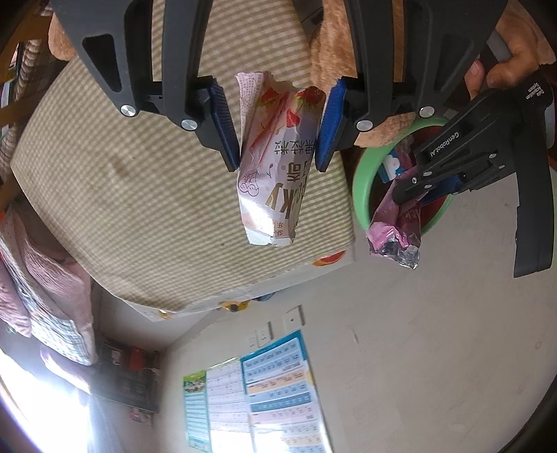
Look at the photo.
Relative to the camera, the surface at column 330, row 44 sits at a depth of 153 mm.
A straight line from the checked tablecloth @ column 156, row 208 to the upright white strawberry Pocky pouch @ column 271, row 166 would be 239 mm long.
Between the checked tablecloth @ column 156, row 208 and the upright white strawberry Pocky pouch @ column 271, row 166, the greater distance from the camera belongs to the checked tablecloth.
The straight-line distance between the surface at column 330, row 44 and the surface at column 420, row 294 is 588 mm.
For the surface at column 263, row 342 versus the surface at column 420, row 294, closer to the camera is the surface at column 420, row 294.
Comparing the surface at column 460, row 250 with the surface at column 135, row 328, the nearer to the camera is the surface at column 460, row 250.
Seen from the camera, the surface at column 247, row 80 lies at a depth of 108 mm.
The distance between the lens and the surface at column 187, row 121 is 73 mm.
